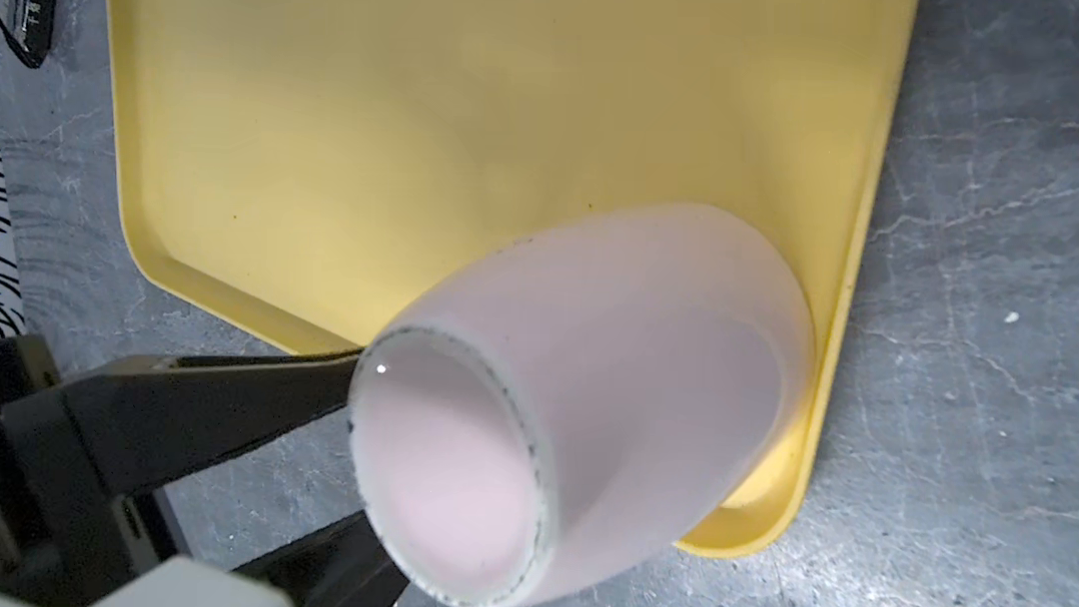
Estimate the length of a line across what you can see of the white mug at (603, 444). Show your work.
Actual span: about 6.4 cm
Edges: (512, 247), (653, 552)
Span in the image = sqrt((653 - 512)^2 + (552 - 247)^2) = 336 px
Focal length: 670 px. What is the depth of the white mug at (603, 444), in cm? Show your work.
Distance from the camera = focal length * actual span / span in the image = 670 * 6.4 / 336 = 12.8 cm
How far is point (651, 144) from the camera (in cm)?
20.3
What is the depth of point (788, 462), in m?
0.194
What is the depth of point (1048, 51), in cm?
15.1
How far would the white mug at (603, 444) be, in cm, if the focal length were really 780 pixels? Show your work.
Distance from the camera = focal length * actual span / span in the image = 780 * 6.4 / 336 = 14.9 cm
